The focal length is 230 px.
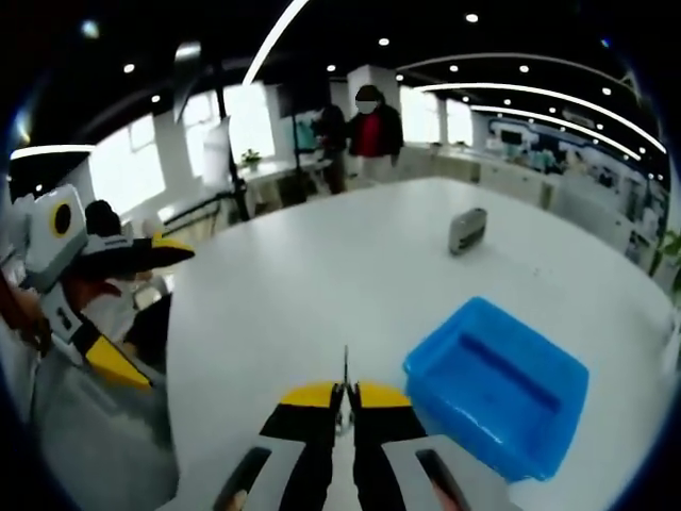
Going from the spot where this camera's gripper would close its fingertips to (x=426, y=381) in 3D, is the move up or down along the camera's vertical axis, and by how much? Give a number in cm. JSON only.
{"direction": "down", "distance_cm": 2.3}

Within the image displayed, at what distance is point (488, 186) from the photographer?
206.8 centimetres

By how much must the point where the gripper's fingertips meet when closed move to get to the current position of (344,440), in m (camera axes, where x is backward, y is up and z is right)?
(-0.032, -0.086, -0.004)

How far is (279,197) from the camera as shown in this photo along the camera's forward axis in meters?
2.541

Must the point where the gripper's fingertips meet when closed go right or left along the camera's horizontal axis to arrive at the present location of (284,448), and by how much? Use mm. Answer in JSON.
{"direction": "left", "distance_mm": 21}

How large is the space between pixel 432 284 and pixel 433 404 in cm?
20.4

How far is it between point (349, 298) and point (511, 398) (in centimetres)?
24.7

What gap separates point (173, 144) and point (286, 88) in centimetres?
283.4

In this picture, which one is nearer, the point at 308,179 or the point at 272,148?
the point at 308,179

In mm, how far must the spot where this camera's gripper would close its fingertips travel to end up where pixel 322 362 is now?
117

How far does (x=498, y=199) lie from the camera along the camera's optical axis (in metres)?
0.692

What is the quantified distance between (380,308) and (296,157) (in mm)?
1659

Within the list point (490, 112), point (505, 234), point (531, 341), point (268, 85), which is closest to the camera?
point (531, 341)

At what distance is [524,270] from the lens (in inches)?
12.72

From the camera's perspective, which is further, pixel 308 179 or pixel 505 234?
pixel 308 179

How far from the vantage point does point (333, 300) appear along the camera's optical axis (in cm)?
31.8

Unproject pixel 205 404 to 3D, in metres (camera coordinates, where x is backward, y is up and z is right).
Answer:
(-0.183, -0.147, -0.152)

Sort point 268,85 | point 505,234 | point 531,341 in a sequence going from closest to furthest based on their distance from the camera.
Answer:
point 531,341
point 505,234
point 268,85

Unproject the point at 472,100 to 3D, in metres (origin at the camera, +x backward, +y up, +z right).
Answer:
(-3.878, 4.426, 3.356)

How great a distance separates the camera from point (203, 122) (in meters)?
2.655

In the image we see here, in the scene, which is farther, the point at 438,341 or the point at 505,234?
the point at 505,234

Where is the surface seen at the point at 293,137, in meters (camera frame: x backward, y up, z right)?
(-1.524, 1.045, -0.398)

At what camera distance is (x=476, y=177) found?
2.970 metres

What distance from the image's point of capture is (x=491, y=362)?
195 millimetres

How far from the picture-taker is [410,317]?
0.903 feet

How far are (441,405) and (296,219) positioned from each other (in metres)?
0.573

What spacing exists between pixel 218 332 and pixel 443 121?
247.10 inches
